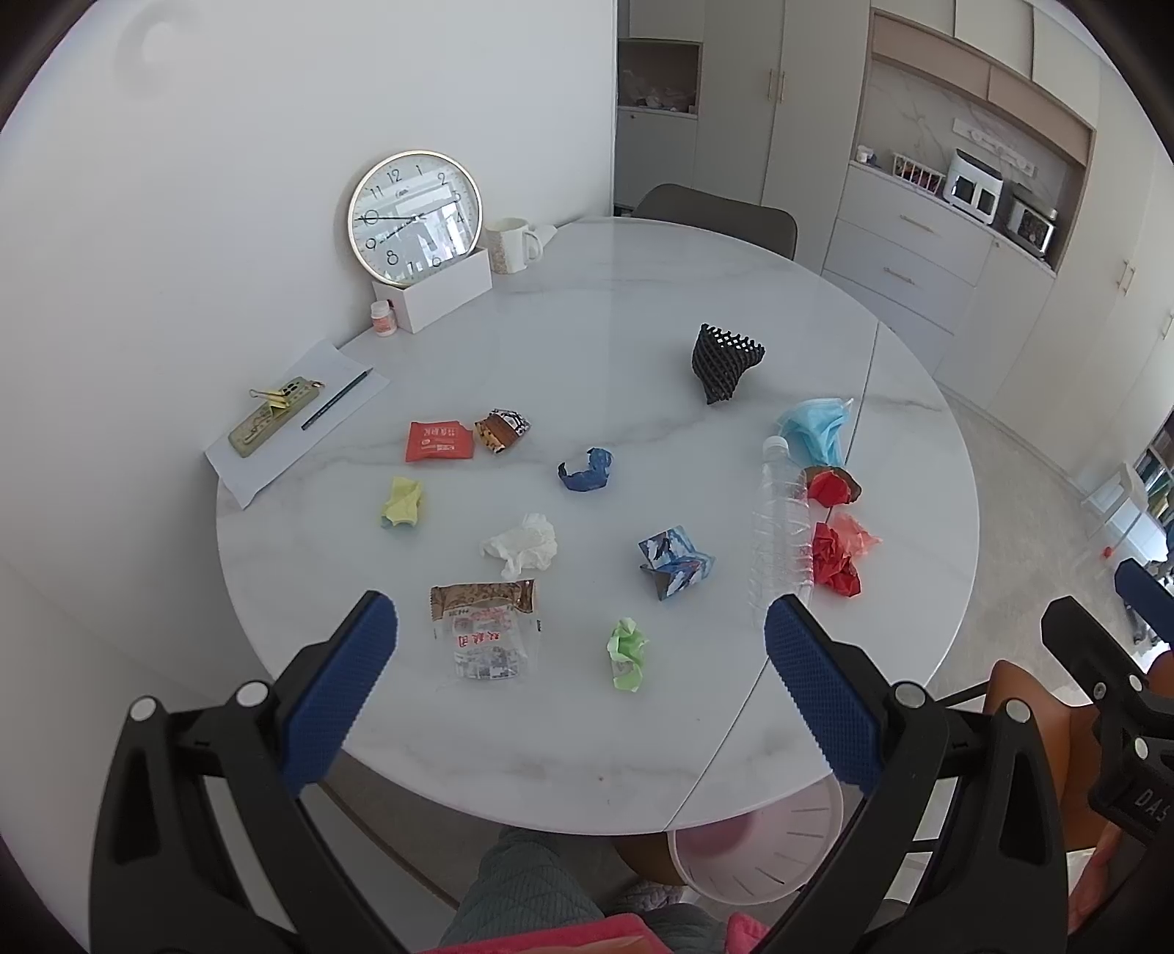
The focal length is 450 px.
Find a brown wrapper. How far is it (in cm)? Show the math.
Position in the image: (501, 430)
Edge pixels: (483, 445), (516, 412)
Size in pixels = sqrt((516 - 483)**2 + (445 - 412)**2) = 47 px
True size ~ 5.9 cm
Depth = focal length * true size / size in pixels = 450 * 5.9 / 47 = 56.5 cm
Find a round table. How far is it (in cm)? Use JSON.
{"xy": [734, 749], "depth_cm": 32.5}
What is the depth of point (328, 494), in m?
0.497
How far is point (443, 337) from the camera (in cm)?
70.1
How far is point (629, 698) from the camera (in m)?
0.359
